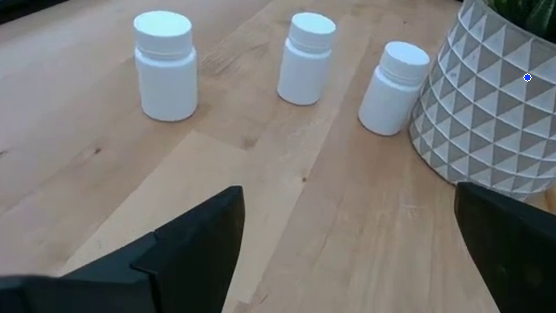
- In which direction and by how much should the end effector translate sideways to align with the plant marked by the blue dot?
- 0.116 m to the right
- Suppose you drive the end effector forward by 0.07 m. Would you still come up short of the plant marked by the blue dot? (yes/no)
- Yes
